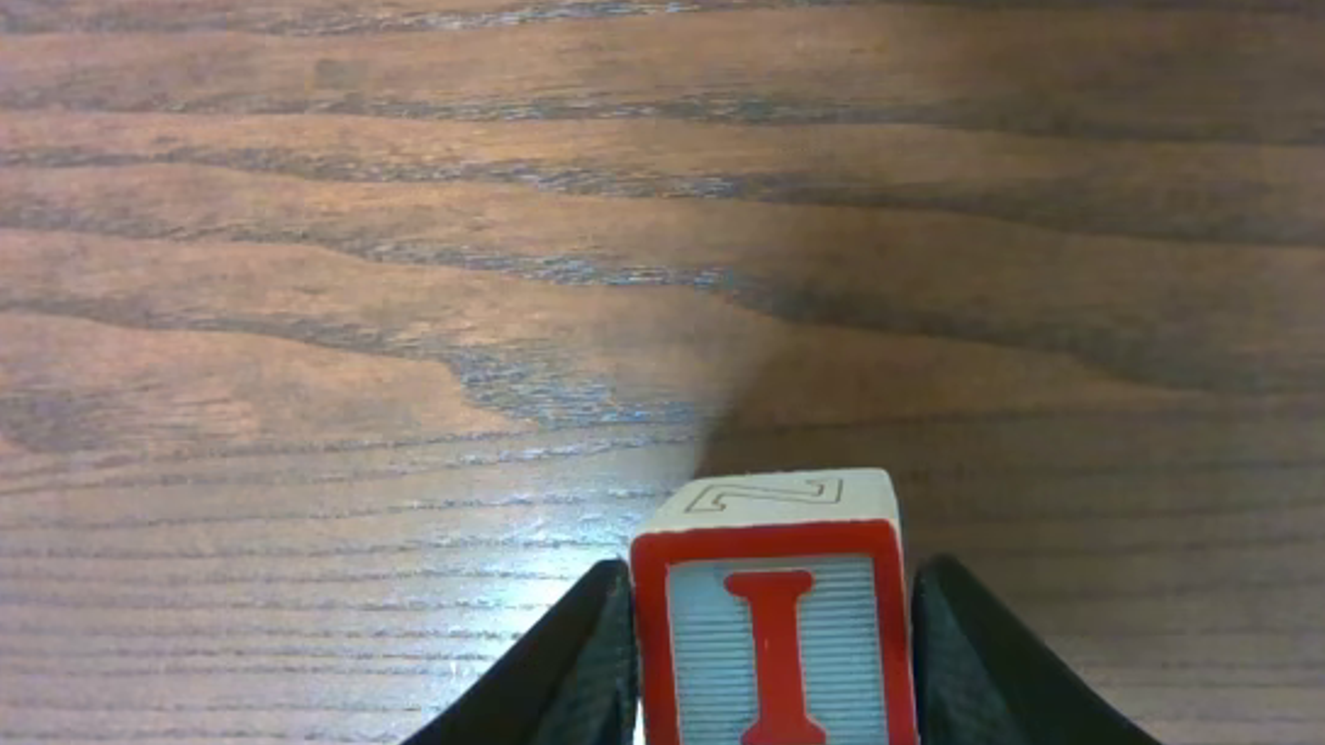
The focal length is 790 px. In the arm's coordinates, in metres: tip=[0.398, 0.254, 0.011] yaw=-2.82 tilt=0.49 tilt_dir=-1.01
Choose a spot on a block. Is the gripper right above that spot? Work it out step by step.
Block: at (768, 578)
Where the gripper would land: (763, 620)
Offset right in the picture: about 0.003 m
Offset up in the picture: about 0.009 m
Picture right, in the arm's axes = (cos(yaw), sin(yaw)) = (cos(-2.82), sin(-2.82)) = (-0.949, -0.316)
Picture up, in the arm's axes = (-sin(yaw), cos(yaw)) = (0.316, -0.949)
Move = offset right * picture right + offset up * picture up = 0.003 * (-0.949, -0.316) + 0.009 * (0.316, -0.949) = (0.000, -0.009) m
Goal = tip + move = (0.398, 0.254) + (0.000, -0.009) = (0.398, 0.245) m
Length of the move = sqrt(0.000^2 + (-0.009)^2) = 0.009 m
Lined up (within 0.02 m)? 0.009 < 0.02, so yes
